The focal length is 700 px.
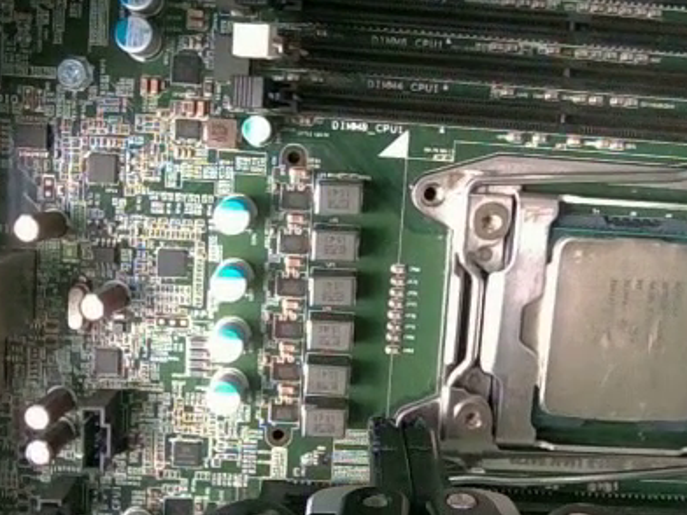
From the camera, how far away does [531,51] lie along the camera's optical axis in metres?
0.157

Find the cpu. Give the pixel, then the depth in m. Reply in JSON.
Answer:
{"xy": [631, 331], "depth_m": 0.161}

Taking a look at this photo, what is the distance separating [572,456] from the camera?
17.3cm

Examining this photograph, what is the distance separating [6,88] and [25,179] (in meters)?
0.021

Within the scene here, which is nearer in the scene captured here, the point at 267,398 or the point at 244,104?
the point at 244,104

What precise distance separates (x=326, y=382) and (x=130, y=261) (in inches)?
2.14

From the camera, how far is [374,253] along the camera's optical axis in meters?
0.166

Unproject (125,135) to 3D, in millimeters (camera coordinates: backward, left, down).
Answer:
(-161, 51, -28)

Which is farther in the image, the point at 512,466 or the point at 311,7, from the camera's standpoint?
the point at 512,466

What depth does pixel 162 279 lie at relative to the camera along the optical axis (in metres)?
0.167

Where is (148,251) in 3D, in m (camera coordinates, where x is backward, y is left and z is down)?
(-0.166, 0.046, -0.002)

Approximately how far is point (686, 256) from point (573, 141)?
0.122 ft

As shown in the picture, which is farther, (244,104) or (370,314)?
(370,314)

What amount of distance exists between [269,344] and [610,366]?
8.1 cm

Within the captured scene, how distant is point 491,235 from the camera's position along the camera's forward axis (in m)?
0.159

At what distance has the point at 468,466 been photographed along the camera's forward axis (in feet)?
0.548

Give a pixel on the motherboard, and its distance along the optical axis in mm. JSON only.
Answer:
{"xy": [158, 225], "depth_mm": 165}

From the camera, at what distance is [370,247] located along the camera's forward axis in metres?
0.166

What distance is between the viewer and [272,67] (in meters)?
0.154
